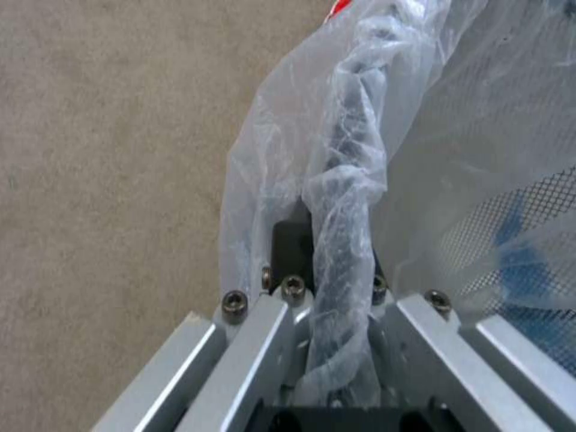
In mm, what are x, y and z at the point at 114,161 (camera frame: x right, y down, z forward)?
(-277, -68, 458)

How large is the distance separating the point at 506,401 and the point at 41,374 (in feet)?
1.51

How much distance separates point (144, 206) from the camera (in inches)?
17.38

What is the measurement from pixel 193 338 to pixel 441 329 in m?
0.07

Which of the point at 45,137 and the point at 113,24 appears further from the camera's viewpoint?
the point at 113,24

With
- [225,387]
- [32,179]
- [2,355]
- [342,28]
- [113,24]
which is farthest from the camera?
[113,24]

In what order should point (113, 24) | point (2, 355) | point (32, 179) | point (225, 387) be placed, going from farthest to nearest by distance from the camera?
point (113, 24) > point (32, 179) > point (2, 355) > point (225, 387)

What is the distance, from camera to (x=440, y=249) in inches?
9.22

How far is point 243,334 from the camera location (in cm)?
7.8

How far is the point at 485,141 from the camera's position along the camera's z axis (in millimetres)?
194

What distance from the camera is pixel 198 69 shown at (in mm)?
553

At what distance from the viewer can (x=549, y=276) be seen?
190 millimetres

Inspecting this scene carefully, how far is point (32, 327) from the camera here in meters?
0.36

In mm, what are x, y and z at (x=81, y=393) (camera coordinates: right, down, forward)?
(-251, 158, 347)

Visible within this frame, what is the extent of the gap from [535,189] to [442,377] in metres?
0.17

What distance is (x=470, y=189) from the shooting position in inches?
8.30

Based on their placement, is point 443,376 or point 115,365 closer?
point 443,376

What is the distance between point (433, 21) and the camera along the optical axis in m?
0.12

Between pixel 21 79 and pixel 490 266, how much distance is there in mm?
680

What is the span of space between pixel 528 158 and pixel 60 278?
1.671 feet

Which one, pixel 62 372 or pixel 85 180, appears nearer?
pixel 62 372

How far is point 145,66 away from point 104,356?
0.38m

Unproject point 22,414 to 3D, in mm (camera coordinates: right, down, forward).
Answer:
(-306, 167, 331)
